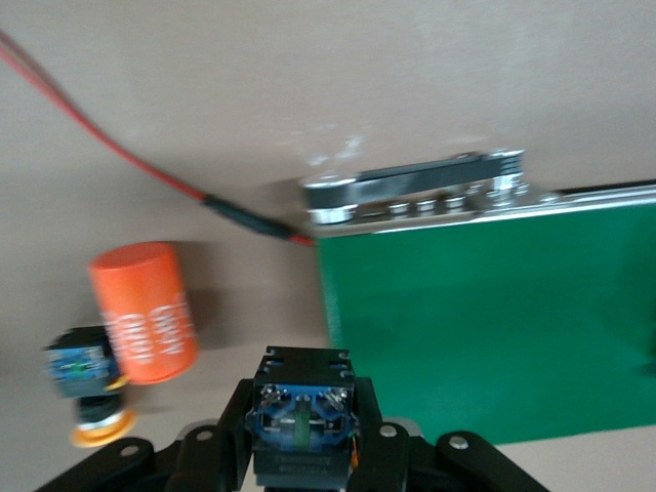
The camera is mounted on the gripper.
Operator: Of the point at (551,253) and the spot seen at (303,396), which one is farther from the camera?
Robot: The point at (551,253) is farther.
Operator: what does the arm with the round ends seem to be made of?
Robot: it looks like shiny metal.
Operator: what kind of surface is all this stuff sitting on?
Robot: a plain, pale greyish surface
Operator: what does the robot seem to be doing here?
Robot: its gripper seems to be moving over some parts on a surface, but the exact task isn't clear.
Operator: Between the point at (208,41) and the point at (115,393), which is nearer the lens?
Robot: Should be the point at (208,41).
